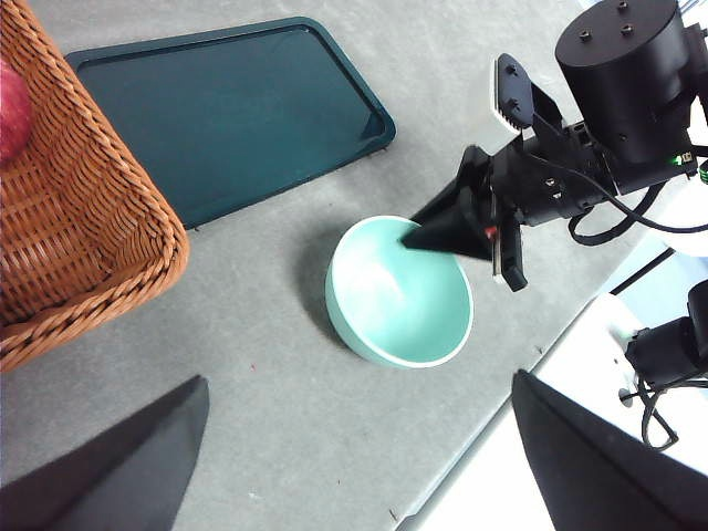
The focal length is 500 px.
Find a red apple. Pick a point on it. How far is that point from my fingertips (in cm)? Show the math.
Where the fingertips would meet: at (366, 386), depth ≈ 12.3 cm
Red apple: at (16, 107), depth ≈ 28.1 cm
Forward = object depth - fingertip depth = 28.1 - 12.3 = 15.8 cm
Right of the fingertips ≈ -19.4 cm
Down from the fingertips ≈ -11.8 cm
Distance = √(forward² + right² + down²) = √(15.8² + (-19.4)² + (-11.8)²) = 27.7 cm
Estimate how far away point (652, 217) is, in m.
0.695
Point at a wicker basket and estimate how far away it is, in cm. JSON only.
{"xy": [94, 242], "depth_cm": 32.7}
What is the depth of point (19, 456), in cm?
27.0
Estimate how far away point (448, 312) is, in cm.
40.5
